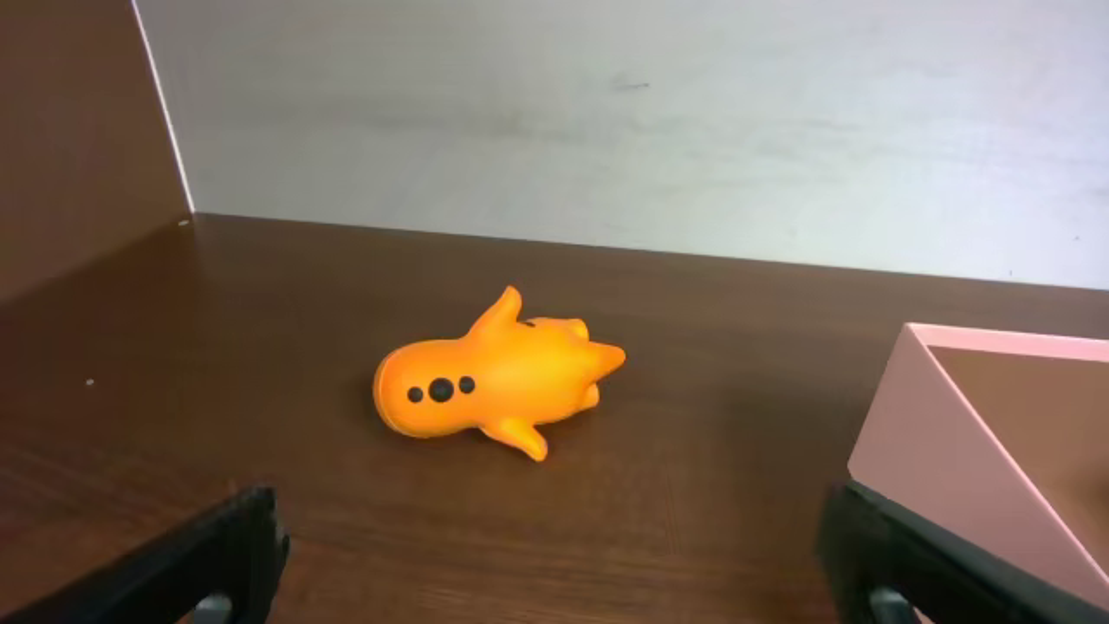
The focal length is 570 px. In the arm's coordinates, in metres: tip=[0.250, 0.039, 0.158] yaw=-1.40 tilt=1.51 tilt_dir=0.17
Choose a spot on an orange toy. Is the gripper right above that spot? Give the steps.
Orange toy: at (503, 380)
Going straight down, the gripper lands: below the picture
Offset right in the picture ≈ -0.027 m
Offset up in the picture ≈ 0.196 m
Picture right, in the arm's axes = (cos(yaw), sin(yaw)) = (cos(-1.40), sin(-1.40)) = (0.170, -0.985)
Picture up, in the arm's axes = (-sin(yaw), cos(yaw)) = (0.985, 0.170)
Move = offset right · picture right + offset up · picture up = -0.027 · (0.170, -0.985) + 0.196 · (0.985, 0.170) = (0.188, 0.060) m
New position = tip + move = (0.250, 0.039) + (0.188, 0.060) = (0.438, 0.099) m
Distance to move = √(0.188² + 0.060²) = 0.197 m
Lined up (within 0.02 m)? 0.197 ≥ 0.02, so no
